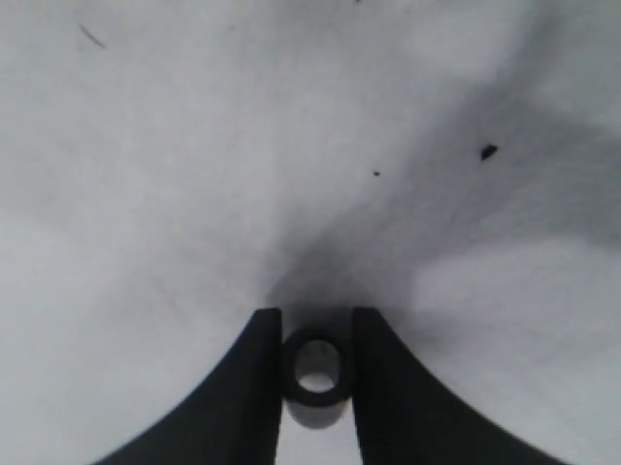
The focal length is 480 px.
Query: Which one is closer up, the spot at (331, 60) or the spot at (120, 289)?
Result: The spot at (331, 60)
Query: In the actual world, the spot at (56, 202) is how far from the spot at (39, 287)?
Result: 2.9cm
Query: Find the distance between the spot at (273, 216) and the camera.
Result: 11.9cm
